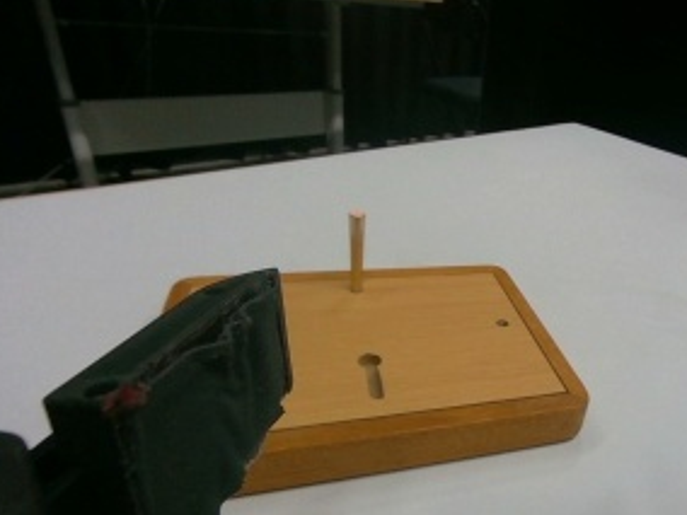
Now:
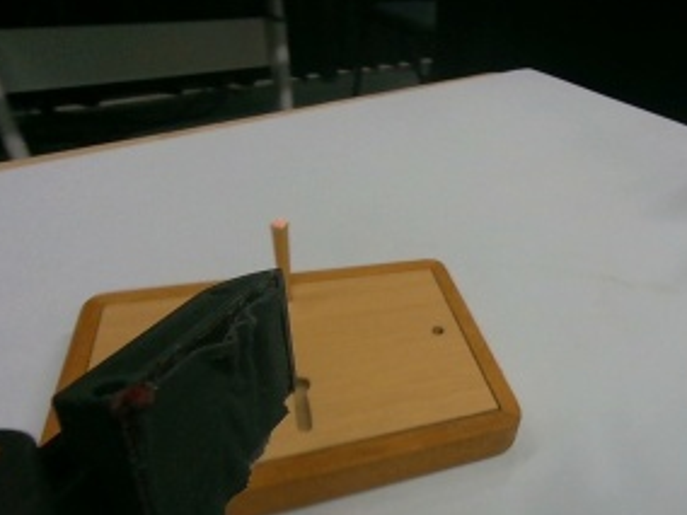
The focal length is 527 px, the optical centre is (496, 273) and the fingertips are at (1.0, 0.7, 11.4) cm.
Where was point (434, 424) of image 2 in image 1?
[502, 401]
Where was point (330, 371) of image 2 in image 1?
[399, 350]
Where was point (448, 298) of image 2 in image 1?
[511, 297]
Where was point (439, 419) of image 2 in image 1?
[507, 397]
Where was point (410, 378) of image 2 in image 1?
[477, 361]
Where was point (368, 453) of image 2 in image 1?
[439, 421]
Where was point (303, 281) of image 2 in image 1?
[373, 276]
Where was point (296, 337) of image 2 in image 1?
[368, 322]
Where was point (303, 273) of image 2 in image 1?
[373, 270]
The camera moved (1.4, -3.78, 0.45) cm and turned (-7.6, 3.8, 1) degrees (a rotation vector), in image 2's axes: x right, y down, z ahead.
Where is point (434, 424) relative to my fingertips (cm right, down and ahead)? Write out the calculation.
Match in image 1: (502, 401)
Lens distortion: small
Corrected for the turn = (502, 401) rotated by (7.6, -3.8, -1) degrees = (469, 329)
Disparity in y = 329 - 424 = -95 px
Pixels from centre = 329 - 273 = 56 px
Depth = (focal length * move down - pixels from centre * move ahead) / disparity = (527 * (-3.78) - 56 * 0.45) / (-95) = (-1992.06 - 25.2) / (-95) = -2017.26 / (-95) = 21.2 cm
Right of the camera = (x - centre x) * depth / focal length = (434 - 496) * 21.2 / 527 = -2.5 cm
Down from the camera = (y - centre y) * depth / focal length = (424 - 273) * 21.2 / 527 = 6.1 cm
Offset = (right, down, depth) - fingertips = (-2.5, 6.1, 21.2) - (1.0, 0.7, 11.4) = (-3.5, 5.4, 9.8) cm
If I closed now, would that point be between the fingertips? no
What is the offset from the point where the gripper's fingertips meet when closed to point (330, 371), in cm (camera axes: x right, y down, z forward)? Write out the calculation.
Match in image 1: (399, 350)
Lens distortion: small
Corrected for the turn = (399, 350) rotated by (7.6, -3.8, -1) degrees = (364, 282)
Disparity in y = 282 - 371 = -89 px
Pixels from centre = 282 - 273 = 9 px
Depth = (focal length * move down - pixels from centre * move ahead) / disparity = (527 * (-3.78) - 9 * 0.45) / (-89) = (-1992.06 - 4.05) / (-89) = -1996.11 / (-89) = 22.4 cm
Right of the camera = (x - centre x) * depth / focal length = (330 - 496) * 22.4 / 527 = -7.1 cm
Down from the camera = (y - centre y) * depth / focal length = (371 - 273) * 22.4 / 527 = 4.2 cm
Offset = (right, down, depth) - fingertips = (-7.1, 4.2, 22.4) - (1.0, 0.7, 11.4) = (-8.1, 3.5, 11.0) cm
If I closed now, would that point be between the fingertips? no
